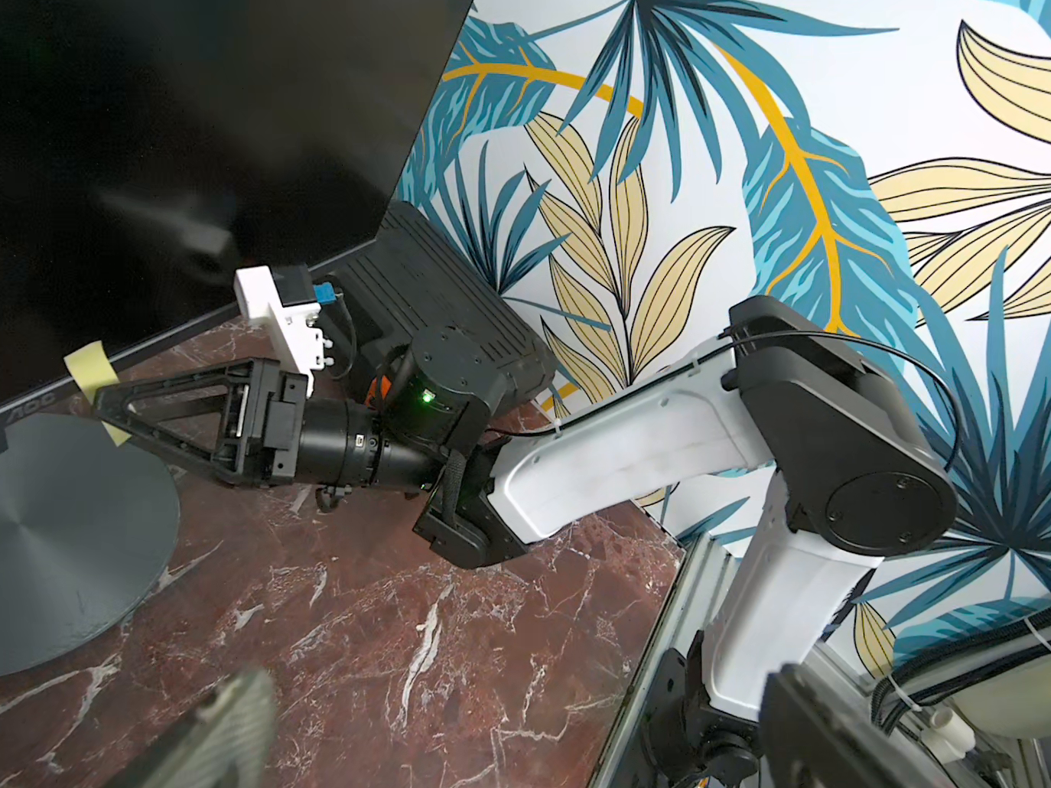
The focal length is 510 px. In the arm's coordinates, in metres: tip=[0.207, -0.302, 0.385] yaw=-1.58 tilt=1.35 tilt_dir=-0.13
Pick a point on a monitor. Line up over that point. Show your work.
Monitor: at (21, 138)
Going straight down, the gripper lands: below the image
Gap right in the image: about -0.181 m
Gap up in the image: about 0.162 m
Image right, in the arm's axes = (cos(yaw), sin(yaw)) = (cos(-1.58), sin(-1.58)) = (-0.009, -1.000)
Image up, in the arm's axes = (-sin(yaw), cos(yaw)) = (1.000, -0.009)
Move = gap right * image right + gap up * image up = -0.181 * (-0.009, -1.000) + 0.162 * (1.000, -0.009) = (0.164, 0.180) m
New position = tip + move = (0.207, -0.302) + (0.164, 0.180) = (0.371, -0.122) m
Distance to move = sqrt(0.164^2 + 0.180^2) = 0.244 m
Lined up before moving (within 0.02 m)? 0.244 >= 0.02, so no
